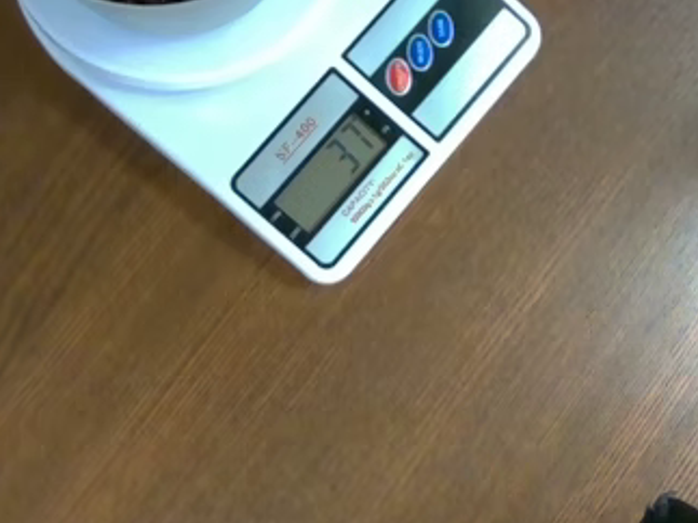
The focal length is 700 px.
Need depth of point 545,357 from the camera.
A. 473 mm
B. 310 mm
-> B.
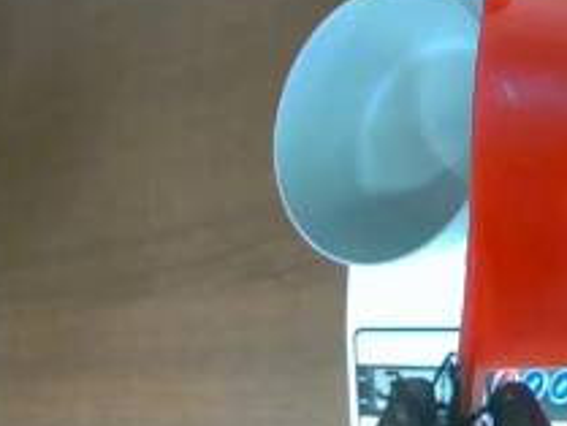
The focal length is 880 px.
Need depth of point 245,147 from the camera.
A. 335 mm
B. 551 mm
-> B.
